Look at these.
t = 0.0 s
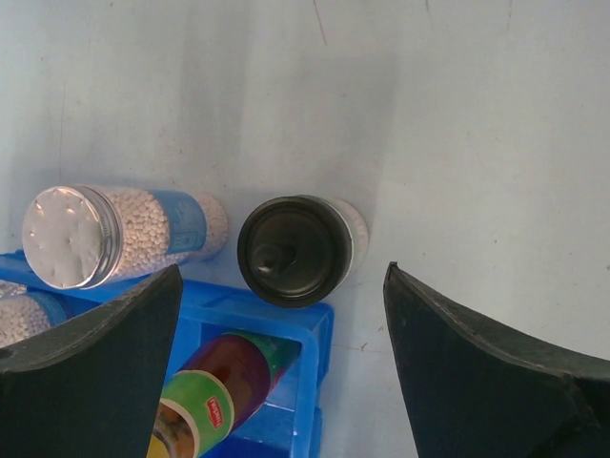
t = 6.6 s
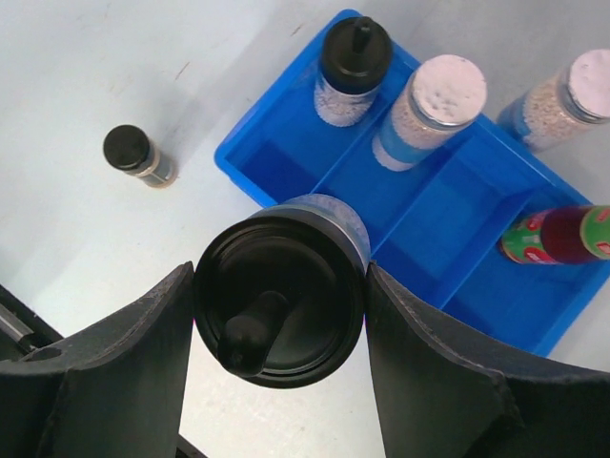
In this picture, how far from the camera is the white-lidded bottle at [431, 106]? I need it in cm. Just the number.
31
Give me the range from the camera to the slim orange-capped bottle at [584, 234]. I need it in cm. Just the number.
33
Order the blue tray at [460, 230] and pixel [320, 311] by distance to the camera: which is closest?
pixel [320, 311]
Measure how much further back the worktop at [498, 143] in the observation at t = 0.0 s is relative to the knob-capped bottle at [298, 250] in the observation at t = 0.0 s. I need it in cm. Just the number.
7
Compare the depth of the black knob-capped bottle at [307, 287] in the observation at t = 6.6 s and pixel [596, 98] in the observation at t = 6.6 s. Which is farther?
pixel [596, 98] in the observation at t = 6.6 s
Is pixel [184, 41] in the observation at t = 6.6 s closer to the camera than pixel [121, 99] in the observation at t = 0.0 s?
No
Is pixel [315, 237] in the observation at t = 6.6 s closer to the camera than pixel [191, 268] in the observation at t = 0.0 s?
Yes
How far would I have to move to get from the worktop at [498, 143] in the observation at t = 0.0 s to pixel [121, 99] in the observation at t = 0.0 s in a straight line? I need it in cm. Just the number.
32
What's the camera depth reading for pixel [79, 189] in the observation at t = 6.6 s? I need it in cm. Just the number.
45
